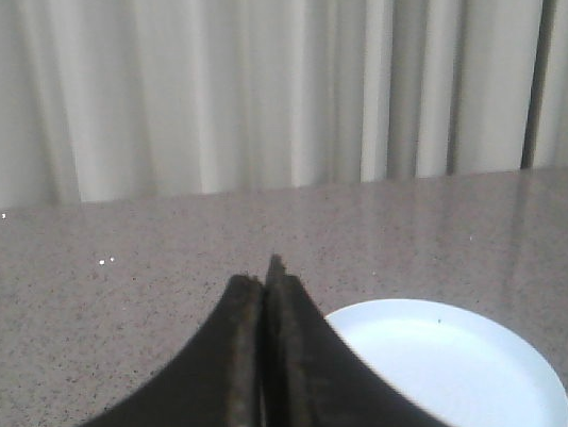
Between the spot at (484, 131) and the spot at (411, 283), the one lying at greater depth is the spot at (484, 131).
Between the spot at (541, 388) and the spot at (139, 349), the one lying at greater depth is the spot at (139, 349).
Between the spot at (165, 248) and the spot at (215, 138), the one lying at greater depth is the spot at (215, 138).
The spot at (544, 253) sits 56.8 cm from the camera.
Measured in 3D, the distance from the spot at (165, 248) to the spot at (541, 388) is 40.0 cm.
